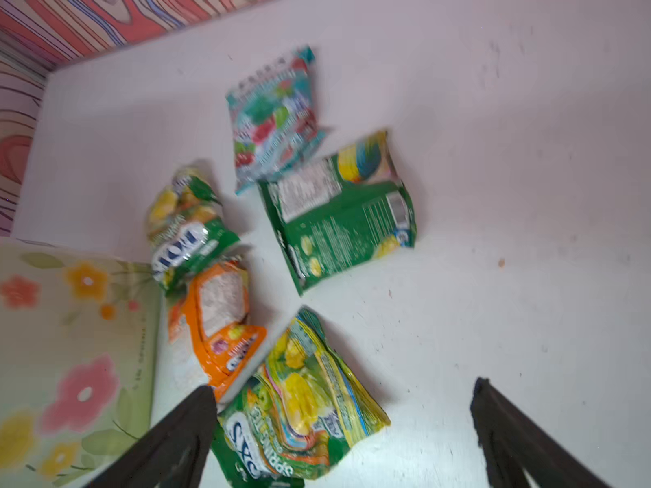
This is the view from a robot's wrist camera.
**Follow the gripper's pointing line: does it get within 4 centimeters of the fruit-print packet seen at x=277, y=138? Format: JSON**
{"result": false}

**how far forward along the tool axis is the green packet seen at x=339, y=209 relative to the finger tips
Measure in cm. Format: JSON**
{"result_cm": 20.3}

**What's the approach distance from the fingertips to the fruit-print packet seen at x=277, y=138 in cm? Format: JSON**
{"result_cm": 28.2}

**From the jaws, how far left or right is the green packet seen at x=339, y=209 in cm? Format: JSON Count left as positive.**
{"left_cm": -0.4}

